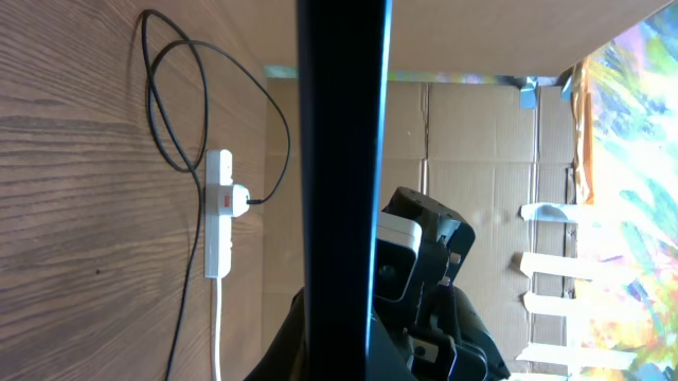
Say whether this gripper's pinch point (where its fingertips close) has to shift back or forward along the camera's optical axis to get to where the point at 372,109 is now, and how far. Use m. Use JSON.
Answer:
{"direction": "back", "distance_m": 0.049}

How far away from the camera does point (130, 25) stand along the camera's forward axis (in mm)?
343

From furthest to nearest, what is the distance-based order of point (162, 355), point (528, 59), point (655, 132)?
point (655, 132) > point (528, 59) > point (162, 355)

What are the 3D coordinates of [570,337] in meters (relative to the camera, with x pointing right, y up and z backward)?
(0.636, -0.403, -0.939)

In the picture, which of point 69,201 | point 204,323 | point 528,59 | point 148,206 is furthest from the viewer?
point 528,59

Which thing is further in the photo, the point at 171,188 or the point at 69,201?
the point at 171,188

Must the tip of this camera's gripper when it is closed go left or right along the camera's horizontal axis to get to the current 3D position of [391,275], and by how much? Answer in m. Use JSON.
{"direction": "right", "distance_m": 0.028}

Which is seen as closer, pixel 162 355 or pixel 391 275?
pixel 391 275

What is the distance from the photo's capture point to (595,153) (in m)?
0.93

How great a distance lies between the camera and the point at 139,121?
36.3 cm

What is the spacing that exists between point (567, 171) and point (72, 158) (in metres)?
1.07

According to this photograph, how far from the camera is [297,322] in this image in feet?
0.24

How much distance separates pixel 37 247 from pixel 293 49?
66.8 cm

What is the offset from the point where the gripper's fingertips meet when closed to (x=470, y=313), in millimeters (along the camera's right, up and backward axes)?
(109, -68, -187)

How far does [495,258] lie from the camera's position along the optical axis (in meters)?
0.94

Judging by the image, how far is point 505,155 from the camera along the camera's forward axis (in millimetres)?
938

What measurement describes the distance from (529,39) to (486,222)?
1.524ft

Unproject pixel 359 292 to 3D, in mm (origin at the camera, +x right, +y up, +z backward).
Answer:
(3, -17, -57)

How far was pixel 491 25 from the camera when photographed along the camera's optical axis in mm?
660

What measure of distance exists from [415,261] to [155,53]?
0.38 m

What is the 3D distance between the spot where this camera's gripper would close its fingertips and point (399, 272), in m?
0.09

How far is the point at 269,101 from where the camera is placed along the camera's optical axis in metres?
0.95

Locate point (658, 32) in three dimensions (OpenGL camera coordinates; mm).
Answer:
(866, 432, -929)

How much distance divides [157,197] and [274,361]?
0.40 metres

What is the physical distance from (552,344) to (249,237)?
0.87 m

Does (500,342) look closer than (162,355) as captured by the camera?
No

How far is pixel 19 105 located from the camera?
228 millimetres
